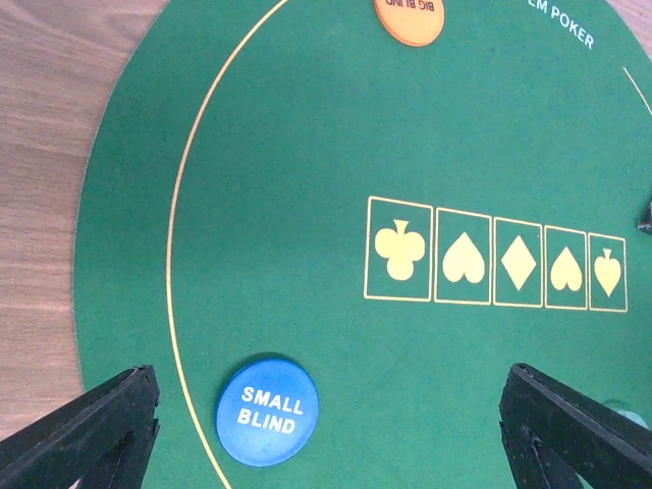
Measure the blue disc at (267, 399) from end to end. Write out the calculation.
Actual span ≈ 4.8 cm
Endpoints: (267, 360), (267, 466)
Span in pixels = 466 - 360 = 106 px
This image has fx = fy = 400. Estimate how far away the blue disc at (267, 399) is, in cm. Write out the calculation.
Distance from the camera = focal length · actual span / span in pixels = 400 · 4.8 / 106 = 18.1 cm
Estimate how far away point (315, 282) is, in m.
0.202
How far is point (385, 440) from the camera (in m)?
0.210
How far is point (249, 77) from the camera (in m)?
0.198
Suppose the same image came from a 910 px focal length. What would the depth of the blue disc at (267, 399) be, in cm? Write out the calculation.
Distance from the camera = focal length · actual span / span in pixels = 910 · 4.8 / 106 = 41.2 cm
